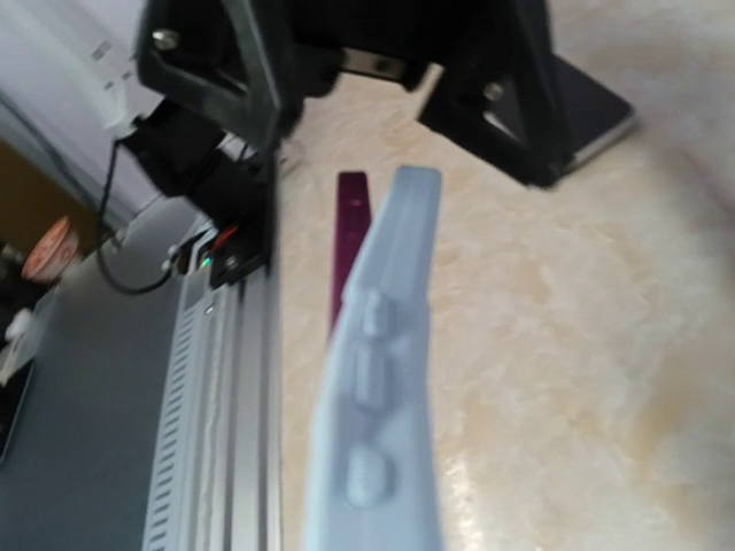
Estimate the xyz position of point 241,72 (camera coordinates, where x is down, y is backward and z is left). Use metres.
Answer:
(-0.065, -0.179, 0.038)

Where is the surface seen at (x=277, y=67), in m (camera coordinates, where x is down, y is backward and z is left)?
(-0.044, -0.120, 0.018)

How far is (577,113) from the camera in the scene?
0.362m

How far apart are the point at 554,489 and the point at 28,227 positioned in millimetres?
1691

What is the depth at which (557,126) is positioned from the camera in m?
0.164

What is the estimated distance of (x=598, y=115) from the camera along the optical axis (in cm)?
34.8

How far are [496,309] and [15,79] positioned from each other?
27.17 inches

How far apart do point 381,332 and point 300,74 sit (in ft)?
0.482

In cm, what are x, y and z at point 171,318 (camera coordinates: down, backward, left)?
(4.1, -55.4, 18.5)

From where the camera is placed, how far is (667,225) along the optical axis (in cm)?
28.3

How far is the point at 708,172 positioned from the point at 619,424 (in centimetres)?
14.8

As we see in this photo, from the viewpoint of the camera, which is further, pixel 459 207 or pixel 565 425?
pixel 459 207

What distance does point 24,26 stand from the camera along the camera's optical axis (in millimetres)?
402

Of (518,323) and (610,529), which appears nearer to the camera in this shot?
(610,529)

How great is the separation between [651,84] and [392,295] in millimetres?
353

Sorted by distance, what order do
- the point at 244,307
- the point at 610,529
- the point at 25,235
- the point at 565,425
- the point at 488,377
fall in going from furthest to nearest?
the point at 25,235
the point at 244,307
the point at 488,377
the point at 565,425
the point at 610,529

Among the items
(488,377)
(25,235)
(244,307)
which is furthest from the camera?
(25,235)

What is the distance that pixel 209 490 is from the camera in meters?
0.371

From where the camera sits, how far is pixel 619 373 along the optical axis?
254mm

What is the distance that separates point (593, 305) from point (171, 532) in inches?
11.96

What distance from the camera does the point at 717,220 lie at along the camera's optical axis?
266 millimetres

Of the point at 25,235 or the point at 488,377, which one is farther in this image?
the point at 25,235

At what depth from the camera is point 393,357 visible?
0.065 metres
